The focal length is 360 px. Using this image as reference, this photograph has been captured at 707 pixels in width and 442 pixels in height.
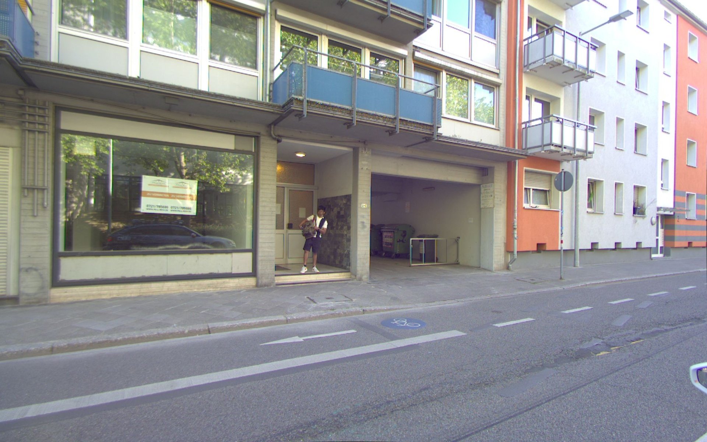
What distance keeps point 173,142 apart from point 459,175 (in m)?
8.57

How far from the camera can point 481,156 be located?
1182 centimetres

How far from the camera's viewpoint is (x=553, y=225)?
13581 mm

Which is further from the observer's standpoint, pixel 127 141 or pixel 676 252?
pixel 676 252

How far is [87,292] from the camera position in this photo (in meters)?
6.65

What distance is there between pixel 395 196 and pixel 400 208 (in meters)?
0.66

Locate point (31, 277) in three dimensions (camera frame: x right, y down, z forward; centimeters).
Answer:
(-556, 89, 620)

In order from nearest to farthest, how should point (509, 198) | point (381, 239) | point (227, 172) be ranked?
point (227, 172), point (509, 198), point (381, 239)

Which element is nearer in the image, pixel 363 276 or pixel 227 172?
pixel 363 276

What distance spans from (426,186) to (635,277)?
7580 millimetres

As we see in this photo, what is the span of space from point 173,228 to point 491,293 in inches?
686

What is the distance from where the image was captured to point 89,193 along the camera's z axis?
11.1 m

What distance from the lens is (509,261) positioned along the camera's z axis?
495 inches

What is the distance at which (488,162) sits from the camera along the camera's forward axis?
39.5 ft

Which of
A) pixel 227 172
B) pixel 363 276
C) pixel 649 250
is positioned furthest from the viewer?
pixel 649 250

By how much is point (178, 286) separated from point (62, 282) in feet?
6.17

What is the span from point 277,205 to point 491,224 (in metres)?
7.01

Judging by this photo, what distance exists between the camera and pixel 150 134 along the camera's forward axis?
23.5ft

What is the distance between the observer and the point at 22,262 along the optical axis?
6.14m

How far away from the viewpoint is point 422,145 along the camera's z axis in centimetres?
1018

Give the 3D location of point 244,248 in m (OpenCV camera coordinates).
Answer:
(-2.51, 0.53, 8.12)

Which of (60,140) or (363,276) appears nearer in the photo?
(60,140)

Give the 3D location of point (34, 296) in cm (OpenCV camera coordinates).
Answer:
(-551, 120, 621)
